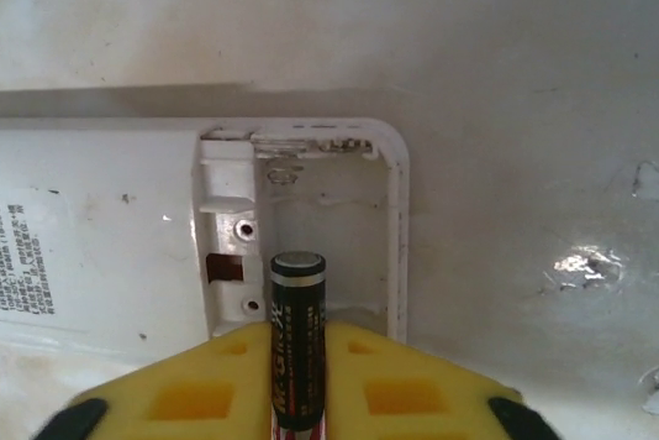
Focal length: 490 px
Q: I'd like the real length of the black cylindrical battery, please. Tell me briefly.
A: Roughly 1.2 in.
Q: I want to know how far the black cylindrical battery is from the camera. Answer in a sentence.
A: I'd estimate 3.3 in.
